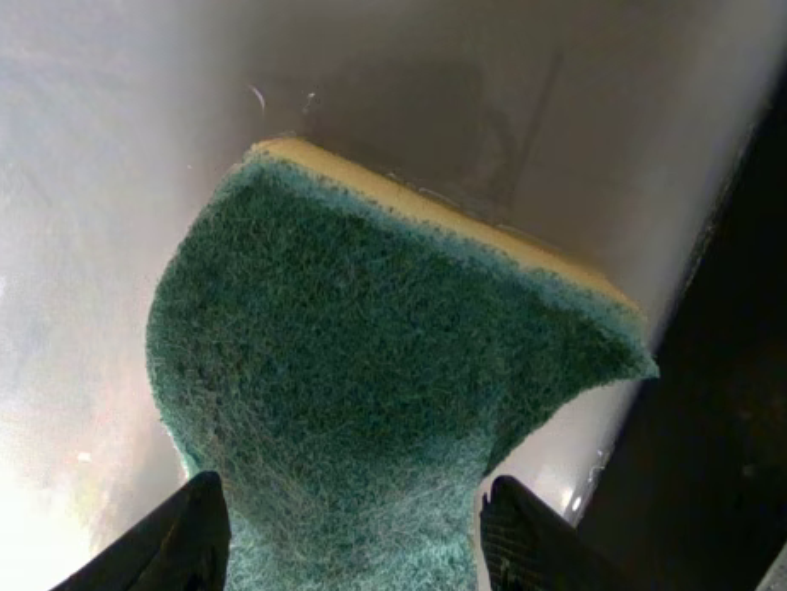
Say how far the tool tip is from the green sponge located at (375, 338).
33 mm.
